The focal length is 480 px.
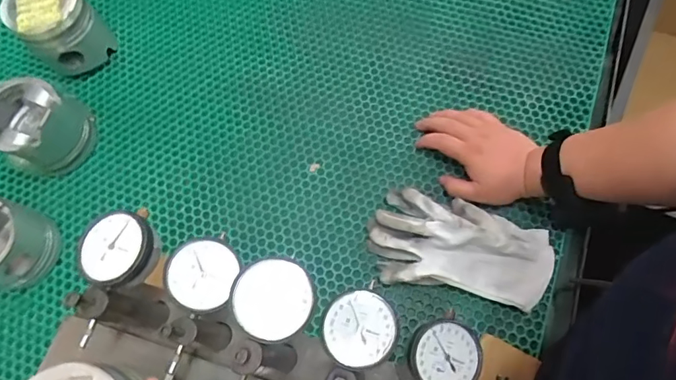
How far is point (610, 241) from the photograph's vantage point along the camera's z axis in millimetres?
582

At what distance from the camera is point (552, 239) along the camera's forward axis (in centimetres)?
56.1

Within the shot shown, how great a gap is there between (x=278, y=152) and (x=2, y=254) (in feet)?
1.063

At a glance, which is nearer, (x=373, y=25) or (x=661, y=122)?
(x=661, y=122)

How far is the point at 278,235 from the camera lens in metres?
0.591

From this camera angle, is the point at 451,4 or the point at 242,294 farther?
the point at 451,4

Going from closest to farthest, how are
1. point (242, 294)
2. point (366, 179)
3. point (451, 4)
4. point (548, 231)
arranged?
point (242, 294) < point (548, 231) < point (366, 179) < point (451, 4)

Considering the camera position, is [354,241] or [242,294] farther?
[354,241]

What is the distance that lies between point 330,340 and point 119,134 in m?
0.482

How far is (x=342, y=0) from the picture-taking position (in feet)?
2.494

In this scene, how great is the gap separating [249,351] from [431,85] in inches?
19.36

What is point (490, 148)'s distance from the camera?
1.830 feet

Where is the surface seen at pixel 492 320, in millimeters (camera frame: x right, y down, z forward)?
(174, 147, 526)

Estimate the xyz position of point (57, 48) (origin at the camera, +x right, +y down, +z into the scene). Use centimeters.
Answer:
(-36.7, -18.4, 66.0)

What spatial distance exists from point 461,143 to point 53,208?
52.1 cm

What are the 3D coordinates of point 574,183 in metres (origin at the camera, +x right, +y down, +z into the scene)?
(0.245, -0.006, 0.485)

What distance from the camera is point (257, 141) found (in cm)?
64.9

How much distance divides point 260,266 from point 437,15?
58.5 centimetres

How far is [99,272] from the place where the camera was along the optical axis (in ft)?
1.149

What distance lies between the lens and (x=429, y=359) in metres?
0.340

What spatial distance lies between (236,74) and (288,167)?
17.0 cm

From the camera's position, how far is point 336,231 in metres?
0.586

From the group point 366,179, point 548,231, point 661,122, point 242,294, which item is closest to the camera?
point 242,294
